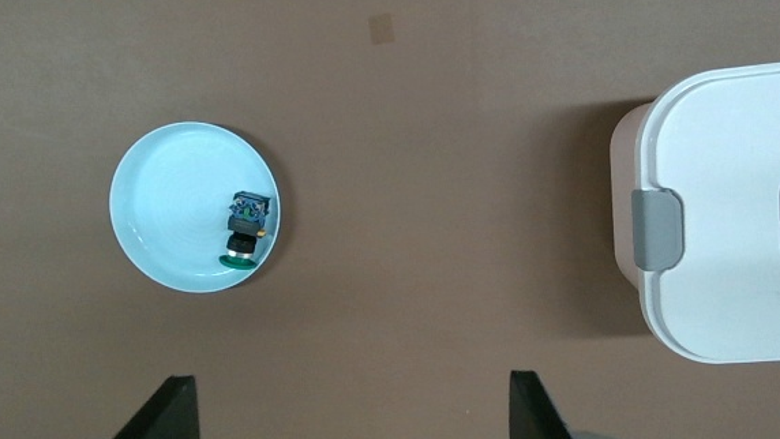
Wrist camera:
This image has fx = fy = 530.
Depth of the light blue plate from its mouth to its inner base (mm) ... 15
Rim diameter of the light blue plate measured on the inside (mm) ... 174
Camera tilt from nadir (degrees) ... 11
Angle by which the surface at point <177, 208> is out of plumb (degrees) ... 90
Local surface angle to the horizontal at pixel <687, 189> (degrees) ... 1
